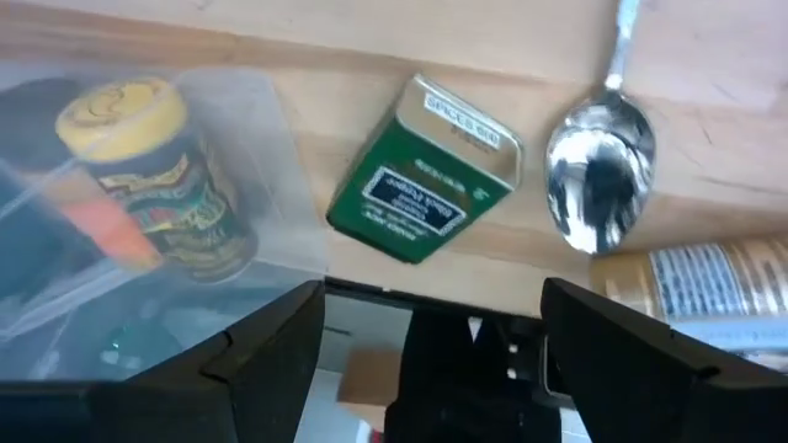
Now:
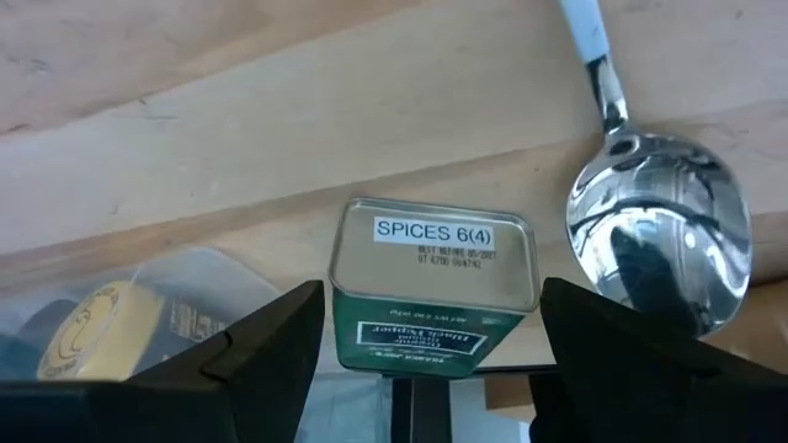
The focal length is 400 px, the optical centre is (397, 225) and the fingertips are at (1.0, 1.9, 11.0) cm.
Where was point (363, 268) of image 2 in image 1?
[413, 120]
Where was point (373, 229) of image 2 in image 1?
[424, 99]
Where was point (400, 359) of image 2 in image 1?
[382, 227]
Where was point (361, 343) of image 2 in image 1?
[365, 196]
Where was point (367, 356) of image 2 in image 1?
[358, 214]
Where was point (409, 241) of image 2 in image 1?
[446, 118]
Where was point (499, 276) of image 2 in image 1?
[498, 165]
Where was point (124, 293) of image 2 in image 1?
[167, 91]
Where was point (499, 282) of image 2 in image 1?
[497, 169]
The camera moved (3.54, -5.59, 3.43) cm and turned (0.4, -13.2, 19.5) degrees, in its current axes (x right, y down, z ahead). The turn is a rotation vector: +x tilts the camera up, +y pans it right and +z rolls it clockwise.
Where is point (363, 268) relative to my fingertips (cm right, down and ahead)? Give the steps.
Same point in image 1: (413, 120)
Lens distortion: small
Without the rotation = (413, 120) rotated by (-0.4, 13.2, -19.5) degrees = (469, 105)
Disparity in y = 105 − 268 = -163 px
Pixels from centre = 105 − 225 = -120 px
Depth = (focal length × move down − pixels from centre × move ahead) ÷ disparity = (400 × (-5.59) − (-120) × 3.43) ÷ (-163) = (-2236 − (-411.6)) ÷ (-163) = -1824.4 ÷ (-163) = 11.2 cm
Right of the camera = (x − centre x) × depth ÷ focal length = (363 − 397) × 11.2 ÷ 400 = -1.0 cm
Down from the camera = (y − centre y) × depth ÷ focal length = (268 − 225) × 11.2 ÷ 400 = 1.2 cm
From the fingertips = (right, down, depth) − fingertips = (-1.0, 1.2, 11.2) − (1.0, 1.9, 11.0) = (-2.0, -0.7, 0.2) cm
Would the fingertips close on that exact spot? yes
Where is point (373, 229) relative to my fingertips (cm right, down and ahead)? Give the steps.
Same point in image 1: (424, 99)
Lens distortion: small
Without the rotation = (424, 99) rotated by (-0.4, 13.2, -19.5) degrees = (472, 81)
Disparity in y = 81 − 229 = -148 px
Pixels from centre = 81 − 225 = -144 px
Depth = (focal length × move down − pixels from centre × move ahead) ÷ disparity = (400 × (-5.59) − (-144) × 3.43) ÷ (-148) = (-2236 − (-493.92)) ÷ (-148) = -1742.08 ÷ (-148) = 11.8 cm
Right of the camera = (x − centre x) × depth ÷ focal length = (373 − 397) × 11.8 ÷ 400 = -0.7 cm
Down from the camera = (y − centre y) × depth ÷ focal length = (229 − 225) × 11.8 ÷ 400 = 0.1 cm
From the fingertips = (right, down, depth) − fingertips = (-0.7, 0.1, 11.8) − (1.0, 1.9, 11.0) = (-1.7, -1.8, 0.8) cm
Would the fingertips close on that exact spot? maybe
